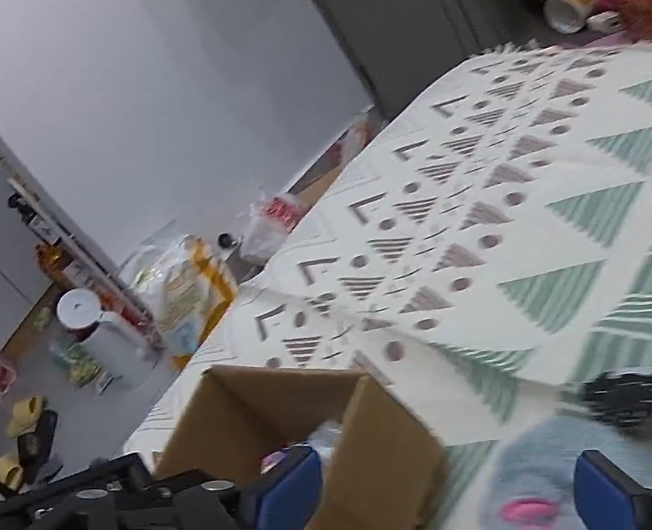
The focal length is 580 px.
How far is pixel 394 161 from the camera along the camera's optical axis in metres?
0.60

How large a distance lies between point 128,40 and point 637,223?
1.29 meters

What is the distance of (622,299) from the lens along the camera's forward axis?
0.33 meters

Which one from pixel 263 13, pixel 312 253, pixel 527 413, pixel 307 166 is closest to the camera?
pixel 527 413

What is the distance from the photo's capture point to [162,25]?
52.80 inches

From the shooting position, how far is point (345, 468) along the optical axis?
0.26 m

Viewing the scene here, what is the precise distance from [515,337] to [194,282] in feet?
3.39

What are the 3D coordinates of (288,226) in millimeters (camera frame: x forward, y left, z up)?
(1463, 95, 98)

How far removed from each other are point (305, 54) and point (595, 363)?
1470 millimetres

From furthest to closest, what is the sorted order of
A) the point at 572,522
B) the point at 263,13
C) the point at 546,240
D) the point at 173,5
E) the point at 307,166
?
the point at 307,166 → the point at 263,13 → the point at 173,5 → the point at 546,240 → the point at 572,522

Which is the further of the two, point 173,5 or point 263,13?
point 263,13

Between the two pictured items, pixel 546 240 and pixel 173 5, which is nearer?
pixel 546 240

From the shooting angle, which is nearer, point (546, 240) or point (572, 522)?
point (572, 522)

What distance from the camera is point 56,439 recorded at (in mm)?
1605

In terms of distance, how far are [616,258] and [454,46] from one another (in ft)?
3.77

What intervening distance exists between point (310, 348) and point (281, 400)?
10.8cm

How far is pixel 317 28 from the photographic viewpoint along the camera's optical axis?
159.6 centimetres

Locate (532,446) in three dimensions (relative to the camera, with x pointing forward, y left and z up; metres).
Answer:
(0.232, -0.089, -0.079)

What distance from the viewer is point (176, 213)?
4.756ft

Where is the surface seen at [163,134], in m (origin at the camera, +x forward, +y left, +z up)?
(1.401, 0.416, 0.328)

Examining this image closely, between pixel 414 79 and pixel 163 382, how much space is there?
1.06 m

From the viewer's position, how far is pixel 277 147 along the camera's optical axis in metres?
1.60

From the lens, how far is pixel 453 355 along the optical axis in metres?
0.37
